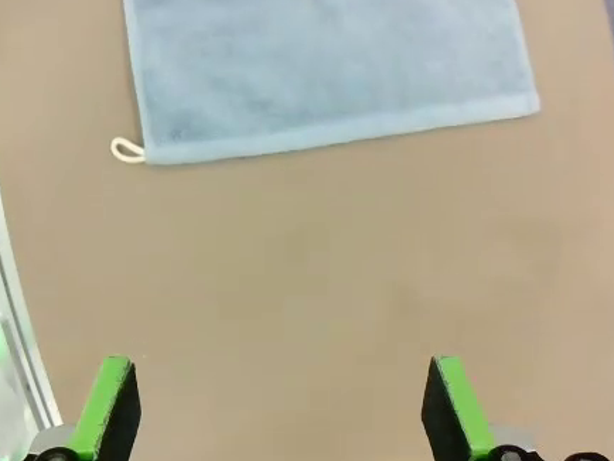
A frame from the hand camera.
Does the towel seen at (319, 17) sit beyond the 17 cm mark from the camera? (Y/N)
Y
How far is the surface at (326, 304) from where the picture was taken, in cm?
44 cm from the camera.
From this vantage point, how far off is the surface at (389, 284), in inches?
It's roughly 17 in from the lens.
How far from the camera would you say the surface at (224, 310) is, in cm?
Its depth is about 43 cm.
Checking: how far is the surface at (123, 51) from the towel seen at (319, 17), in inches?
Straight line: 7 in.
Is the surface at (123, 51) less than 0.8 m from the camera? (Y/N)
Y
